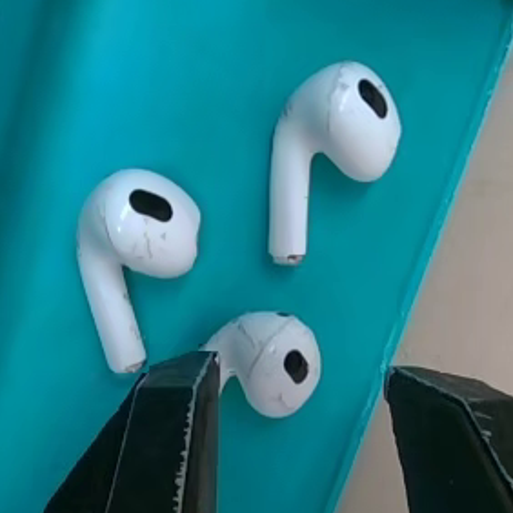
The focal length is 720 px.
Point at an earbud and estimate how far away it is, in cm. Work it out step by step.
Position in the image: (270, 359)
Edge pixels: (233, 320), (310, 398)
Size in pixels = √((310 − 233)² + (398 − 320)²) = 110 px
Physical size ≈ 1.8 cm
Distance from the camera = focal length × physical size / size in pixels = 720 × 1.8 / 110 = 11.8 cm
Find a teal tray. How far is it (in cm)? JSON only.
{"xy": [120, 71], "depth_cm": 10.6}
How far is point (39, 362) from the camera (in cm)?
11.2
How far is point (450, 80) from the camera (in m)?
0.121
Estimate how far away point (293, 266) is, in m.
0.122
